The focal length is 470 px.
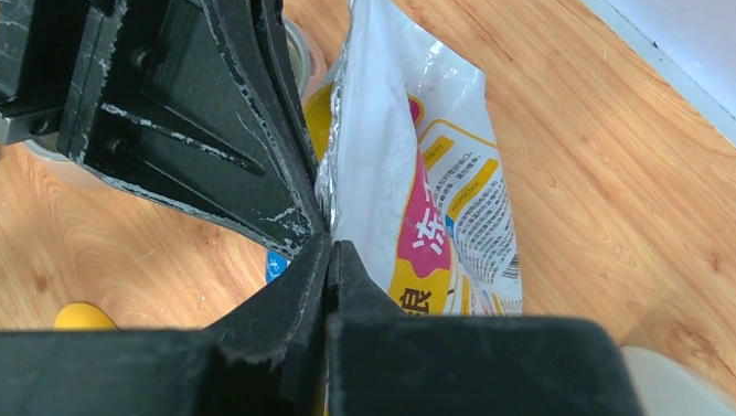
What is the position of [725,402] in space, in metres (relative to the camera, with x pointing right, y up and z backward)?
(0.224, -0.122, -0.308)

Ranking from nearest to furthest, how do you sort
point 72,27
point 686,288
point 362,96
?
point 72,27 → point 362,96 → point 686,288

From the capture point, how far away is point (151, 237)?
0.446 m

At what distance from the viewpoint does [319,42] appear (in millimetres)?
474

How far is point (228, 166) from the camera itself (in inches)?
5.82

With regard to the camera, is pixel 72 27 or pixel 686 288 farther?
pixel 686 288

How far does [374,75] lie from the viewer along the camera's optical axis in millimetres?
182

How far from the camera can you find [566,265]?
422 millimetres

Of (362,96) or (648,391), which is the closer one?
(362,96)

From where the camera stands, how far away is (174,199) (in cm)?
14.8

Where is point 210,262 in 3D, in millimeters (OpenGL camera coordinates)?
(-148, -50, -439)

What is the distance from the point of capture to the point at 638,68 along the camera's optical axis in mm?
450

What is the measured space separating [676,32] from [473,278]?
34.5 cm

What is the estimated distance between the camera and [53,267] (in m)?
0.446

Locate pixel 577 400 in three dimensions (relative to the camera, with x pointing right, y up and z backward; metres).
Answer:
(0.013, -0.012, -0.031)

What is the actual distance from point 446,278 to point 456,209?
0.062 meters

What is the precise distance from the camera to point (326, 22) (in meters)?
0.479

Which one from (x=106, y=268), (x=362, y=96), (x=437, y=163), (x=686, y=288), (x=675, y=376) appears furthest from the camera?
(x=106, y=268)

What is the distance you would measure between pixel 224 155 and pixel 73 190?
0.403 m

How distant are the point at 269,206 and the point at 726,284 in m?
0.430

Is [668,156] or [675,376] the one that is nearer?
[675,376]

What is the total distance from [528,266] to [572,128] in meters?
0.136
